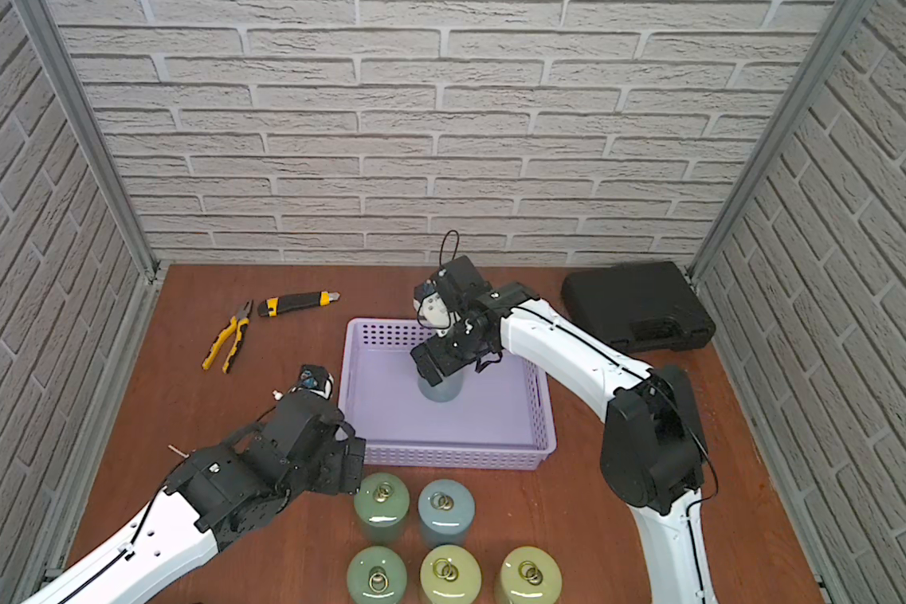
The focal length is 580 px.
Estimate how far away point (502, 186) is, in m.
1.119
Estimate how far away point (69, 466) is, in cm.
98.8
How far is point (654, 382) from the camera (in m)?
0.587
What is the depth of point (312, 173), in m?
1.095
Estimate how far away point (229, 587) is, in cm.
83.1
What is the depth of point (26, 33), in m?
0.855
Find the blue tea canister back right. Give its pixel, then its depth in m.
(445, 507), 0.809 m
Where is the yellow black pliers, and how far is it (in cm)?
(237, 326), 110.6 cm
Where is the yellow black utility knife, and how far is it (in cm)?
(267, 307), 113.9 cm
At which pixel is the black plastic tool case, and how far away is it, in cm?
(649, 306), 110.0 cm
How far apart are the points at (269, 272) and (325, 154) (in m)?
0.292
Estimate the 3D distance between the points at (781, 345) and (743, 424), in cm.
15.2
